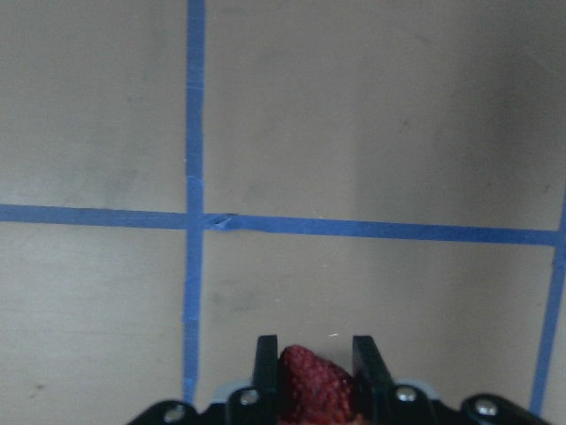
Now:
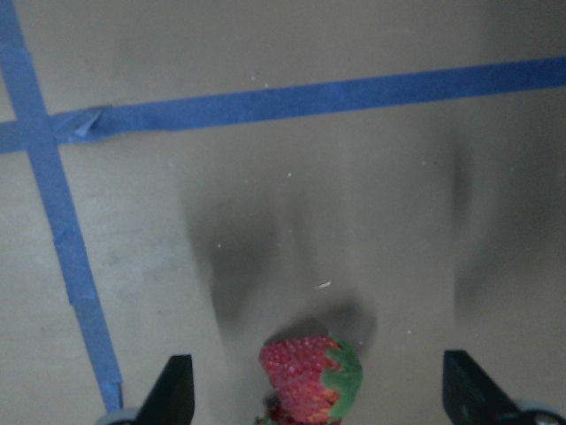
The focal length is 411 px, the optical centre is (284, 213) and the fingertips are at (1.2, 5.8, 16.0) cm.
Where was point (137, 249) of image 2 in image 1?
[230, 295]
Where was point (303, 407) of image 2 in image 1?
[330, 411]
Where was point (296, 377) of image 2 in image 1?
[326, 384]
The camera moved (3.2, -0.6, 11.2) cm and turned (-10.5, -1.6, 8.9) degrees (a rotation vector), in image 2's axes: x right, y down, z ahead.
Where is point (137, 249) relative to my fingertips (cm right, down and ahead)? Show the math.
In image 1: (230, 295)
Lens distortion: small
With the camera's turn undone = (230, 295) rotated by (10.5, 1.6, -8.9) degrees = (250, 225)
Shift in x = 250 - 137 = 113 px
Pixels from centre = 250 - 284 = -34 px
Depth = (focal length × move right - pixels from centre × move ahead) / shift = (411 × 3.2 - (-34) × 11.2) / 113 = (1315.2 - (-380.8)) / 113 = 1696 / 113 = 15.0 cm
Right of the camera = (x - centre x) × depth / focal length = (137 - 284) × 15.0 / 411 = -5.4 cm
Down from the camera = (y - centre y) × depth / focal length = (249 - 213) × 15.0 / 411 = 1.3 cm
From the fingertips = (right, down, depth) - fingertips = (-5.4, 1.3, 15.0) - (1.2, 5.8, 16.0) = (-6.6, -4.5, -1.0) cm
Would the fingertips close on that exact spot? no
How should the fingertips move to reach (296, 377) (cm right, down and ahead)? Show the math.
In image 1: (326, 384)
Lens distortion: small
With the camera's turn undone = (326, 384) rotated by (10.5, 1.6, -8.9) degrees = (354, 293)
Shift in y = 293 - 377 = -84 px
Pixels from centre = 293 - 213 = 80 px
Depth = (focal length × move down - pixels from centre × move ahead) / shift = (411 × (-0.6) - 80 × 11.2) / (-84) = (-246.6 - 896) / (-84) = -1142.6 / (-84) = 13.6 cm
Right of the camera = (x - centre x) × depth / focal length = (296 - 284) × 13.6 / 411 = 0.4 cm
Down from the camera = (y - centre y) × depth / focal length = (377 - 213) × 13.6 / 411 = 5.4 cm
From the fingertips = (right, down, depth) - fingertips = (0.4, 5.4, 13.6) - (1.2, 5.8, 16.0) = (-0.8, -0.4, -2.4) cm
Would the fingertips close on that exact spot? yes
